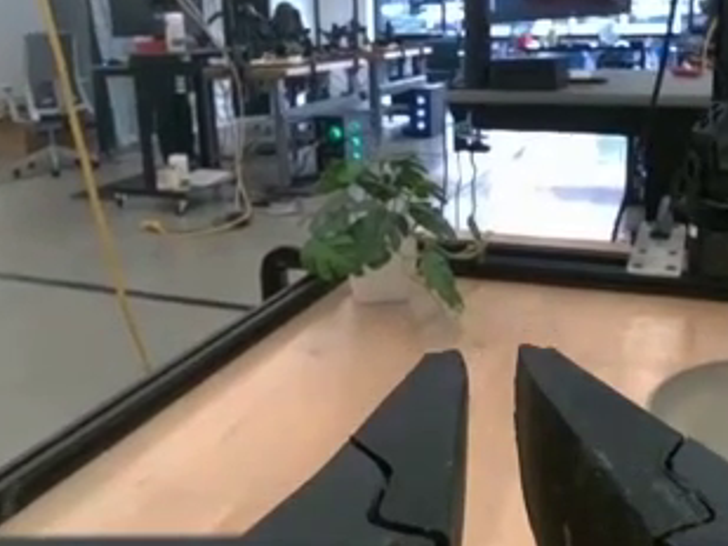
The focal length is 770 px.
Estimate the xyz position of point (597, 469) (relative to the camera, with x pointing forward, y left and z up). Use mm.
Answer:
(70, -22, -18)

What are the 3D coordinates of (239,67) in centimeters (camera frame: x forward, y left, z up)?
(434.9, 70.8, 117.9)

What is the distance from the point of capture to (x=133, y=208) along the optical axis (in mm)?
4413

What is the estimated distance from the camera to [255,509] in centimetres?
43.1

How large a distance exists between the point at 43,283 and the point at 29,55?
115.41 inches

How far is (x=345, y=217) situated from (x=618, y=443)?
61.8cm

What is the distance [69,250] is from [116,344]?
1.13 m

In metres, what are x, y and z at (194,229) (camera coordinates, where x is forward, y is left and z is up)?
(3.980, 0.867, 0.228)

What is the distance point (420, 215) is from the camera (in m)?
0.70

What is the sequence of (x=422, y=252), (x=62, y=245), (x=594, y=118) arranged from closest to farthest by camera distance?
(x=422, y=252)
(x=594, y=118)
(x=62, y=245)

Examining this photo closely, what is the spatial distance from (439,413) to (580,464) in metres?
0.01

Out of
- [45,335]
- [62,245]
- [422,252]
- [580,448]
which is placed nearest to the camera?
[580,448]

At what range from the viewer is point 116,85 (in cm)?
493.5

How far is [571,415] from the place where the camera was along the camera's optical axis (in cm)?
8.1

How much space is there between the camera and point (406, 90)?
4591 mm

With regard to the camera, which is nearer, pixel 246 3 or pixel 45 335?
pixel 45 335

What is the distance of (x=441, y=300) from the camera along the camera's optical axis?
2.198 ft

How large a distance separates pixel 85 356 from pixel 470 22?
6.254ft

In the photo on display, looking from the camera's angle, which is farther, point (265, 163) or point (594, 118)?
point (265, 163)

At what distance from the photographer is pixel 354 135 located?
4.55 m

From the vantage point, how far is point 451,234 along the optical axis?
2.345 feet

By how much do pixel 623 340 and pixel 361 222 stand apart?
24.5 cm
